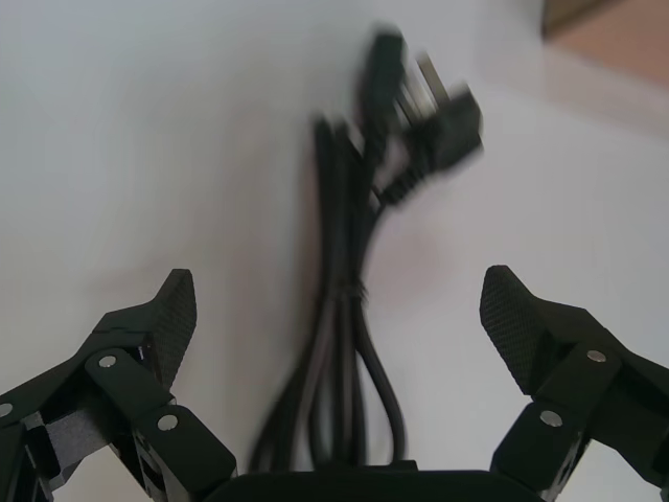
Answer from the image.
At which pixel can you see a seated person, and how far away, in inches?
seated person not found
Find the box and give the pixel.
(662, 53)
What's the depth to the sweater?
not visible
